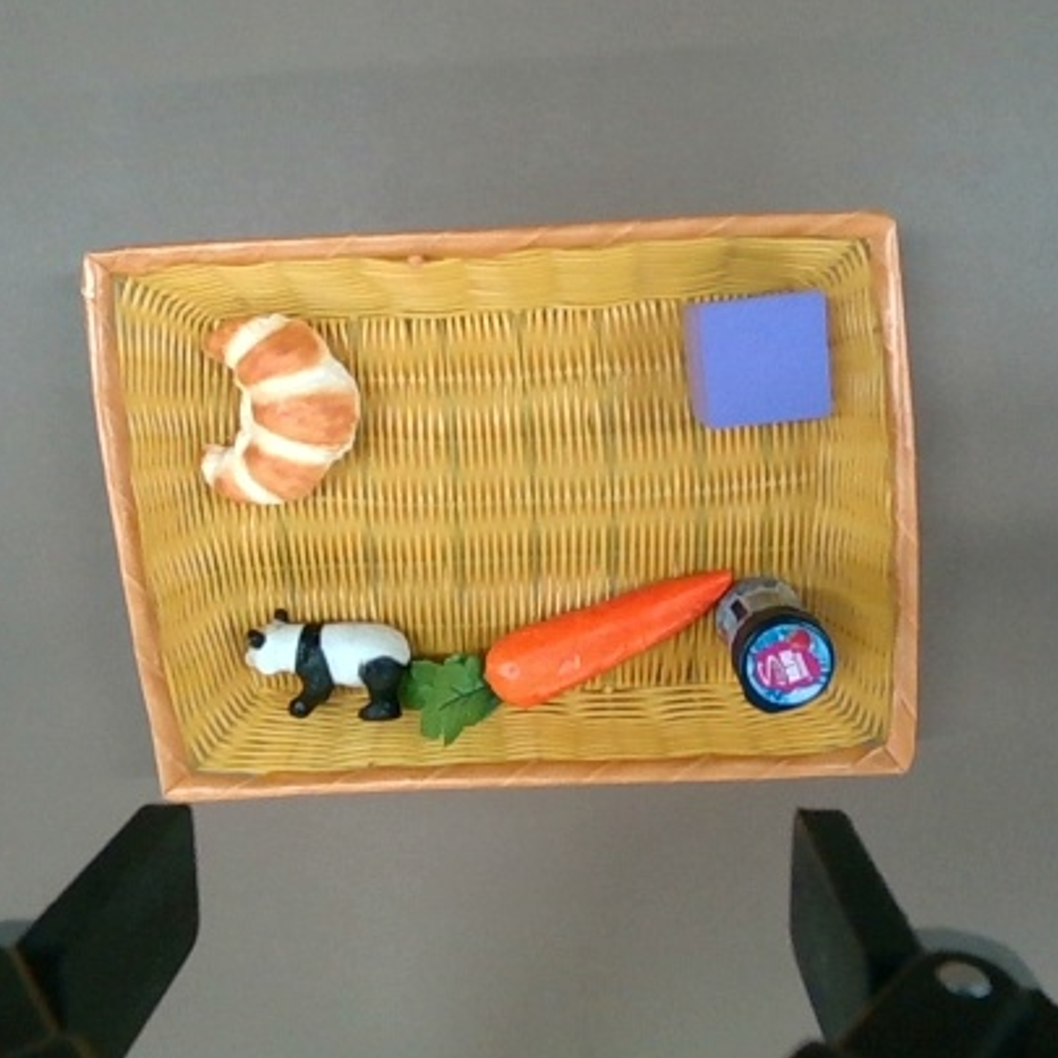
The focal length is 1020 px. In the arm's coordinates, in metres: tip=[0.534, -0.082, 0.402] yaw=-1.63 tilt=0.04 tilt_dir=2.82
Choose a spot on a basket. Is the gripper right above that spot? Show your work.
Basket: pixel (534, 474)
Spot straight below the gripper: (545, 510)
Error right in the picture ≈ -0.006 m
Error up in the picture ≈ 0.021 m
Picture right, in the arm's axes = (cos(yaw), sin(yaw)) = (cos(-1.63), sin(-1.63)) = (-0.059, -0.998)
Picture up, in the arm's axes = (-sin(yaw), cos(yaw)) = (0.998, -0.059)
Move = error right × picture right + error up × picture up = -0.006 × (-0.059, -0.998) + 0.021 × (0.998, -0.059) = (0.021, 0.005) m
New position = tip + move = (0.534, -0.082) + (0.021, 0.005) = (0.555, -0.077) m
Distance to move = √(0.021² + 0.005²) = 0.022 m
Lined up (within 0.02 m)? 0.022 ≥ 0.02, so no
